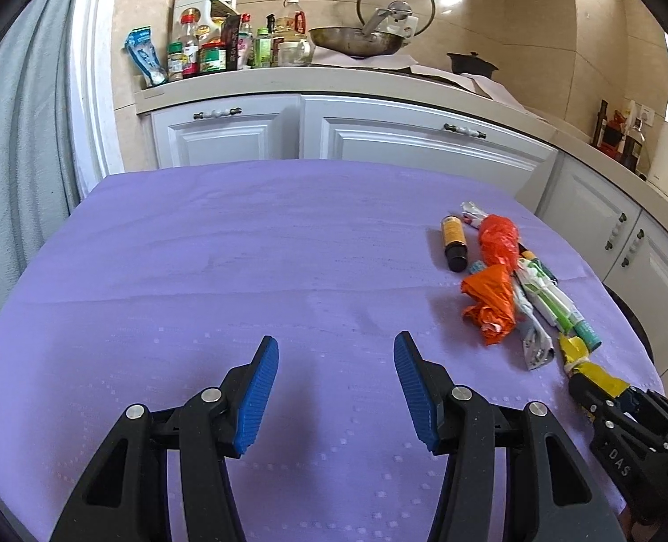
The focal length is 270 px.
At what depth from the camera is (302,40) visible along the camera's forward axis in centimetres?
53.8

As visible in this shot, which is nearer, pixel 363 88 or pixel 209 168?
pixel 209 168

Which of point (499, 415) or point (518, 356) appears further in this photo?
point (518, 356)

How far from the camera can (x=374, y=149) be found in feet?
1.92

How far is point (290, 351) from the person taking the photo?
16.2cm

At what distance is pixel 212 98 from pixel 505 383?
0.71 m

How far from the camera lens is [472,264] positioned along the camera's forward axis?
24.3 centimetres

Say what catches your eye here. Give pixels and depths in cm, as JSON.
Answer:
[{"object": "orange bag", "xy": [489, 302], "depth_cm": 16.9}]

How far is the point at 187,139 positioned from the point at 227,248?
515 millimetres

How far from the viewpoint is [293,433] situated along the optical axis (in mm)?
123

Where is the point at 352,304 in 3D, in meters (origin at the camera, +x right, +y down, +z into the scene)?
(0.014, 0.024, 0.196)

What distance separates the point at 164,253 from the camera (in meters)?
0.23

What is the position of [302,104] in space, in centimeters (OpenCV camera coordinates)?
(-6.8, -35.6, 50.3)

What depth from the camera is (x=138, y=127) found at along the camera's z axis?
1.587ft

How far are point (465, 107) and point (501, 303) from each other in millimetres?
613

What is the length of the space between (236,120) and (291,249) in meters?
0.49

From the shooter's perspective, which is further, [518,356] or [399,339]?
[518,356]

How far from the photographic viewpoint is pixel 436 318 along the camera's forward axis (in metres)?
0.19
